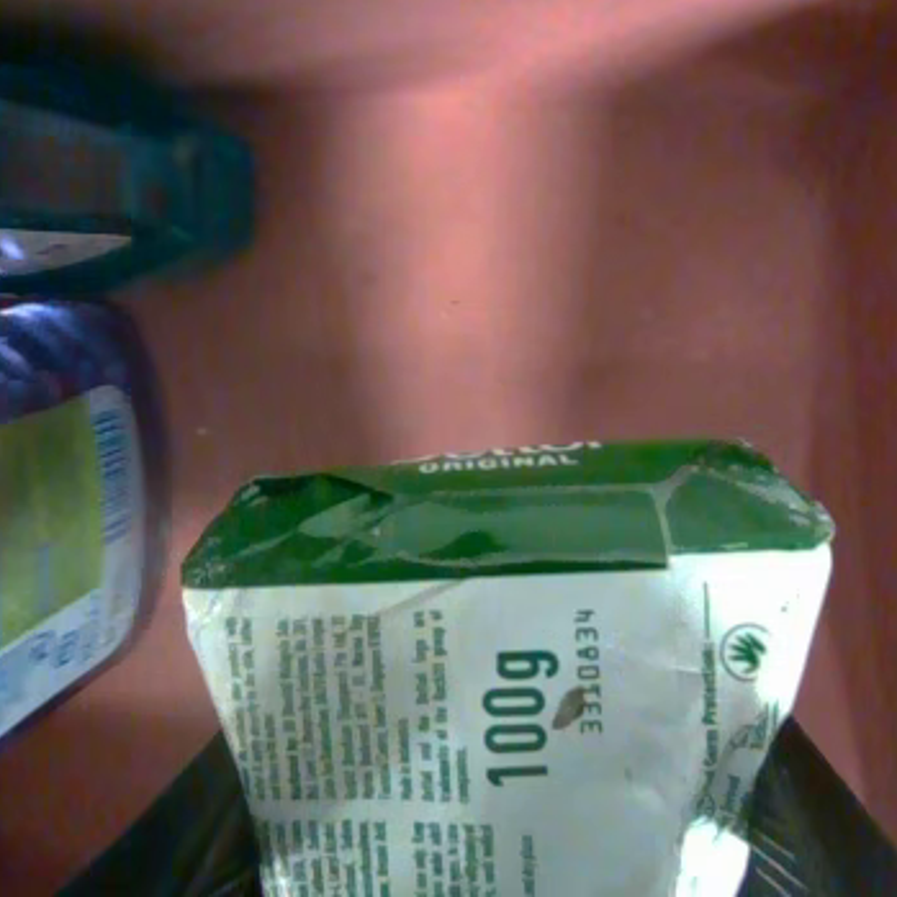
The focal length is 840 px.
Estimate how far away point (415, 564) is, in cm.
6.5
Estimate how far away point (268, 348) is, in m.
0.182
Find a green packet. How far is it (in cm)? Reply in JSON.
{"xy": [502, 625], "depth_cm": 6.5}
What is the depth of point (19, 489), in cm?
13.6
